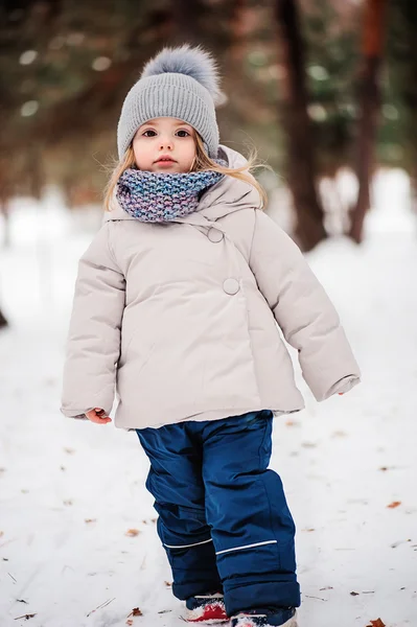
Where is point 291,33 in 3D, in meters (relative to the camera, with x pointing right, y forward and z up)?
(1.35, 12.40, 4.57)

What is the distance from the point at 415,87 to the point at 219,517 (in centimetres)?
1602

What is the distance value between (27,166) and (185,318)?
37.1 ft

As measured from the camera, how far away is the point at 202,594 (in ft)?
8.71

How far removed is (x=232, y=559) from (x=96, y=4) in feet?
33.4

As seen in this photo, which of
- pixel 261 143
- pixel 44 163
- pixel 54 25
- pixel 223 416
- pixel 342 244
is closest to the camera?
pixel 223 416

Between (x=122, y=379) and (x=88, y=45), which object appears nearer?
(x=122, y=379)

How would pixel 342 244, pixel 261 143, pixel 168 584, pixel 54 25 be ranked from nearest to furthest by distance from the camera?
pixel 168 584 → pixel 54 25 → pixel 342 244 → pixel 261 143

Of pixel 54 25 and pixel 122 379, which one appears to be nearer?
pixel 122 379

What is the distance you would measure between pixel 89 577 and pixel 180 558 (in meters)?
0.63

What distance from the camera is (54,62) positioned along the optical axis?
11.4 meters

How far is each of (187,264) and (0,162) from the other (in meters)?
11.0

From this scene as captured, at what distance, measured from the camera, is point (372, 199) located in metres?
27.4

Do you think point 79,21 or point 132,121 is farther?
point 79,21

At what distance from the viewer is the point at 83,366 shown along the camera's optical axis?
255 cm

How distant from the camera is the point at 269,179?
27.5 metres

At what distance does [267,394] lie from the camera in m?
2.46

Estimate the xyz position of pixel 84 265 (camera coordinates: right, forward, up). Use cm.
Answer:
(-43, 264, 17)

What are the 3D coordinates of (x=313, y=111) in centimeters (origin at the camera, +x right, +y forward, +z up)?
(217, 1573, 420)

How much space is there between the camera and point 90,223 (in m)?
49.7

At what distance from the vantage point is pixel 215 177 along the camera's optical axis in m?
2.56

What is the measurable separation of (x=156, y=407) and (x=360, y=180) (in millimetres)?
12715

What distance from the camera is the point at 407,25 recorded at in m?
14.9
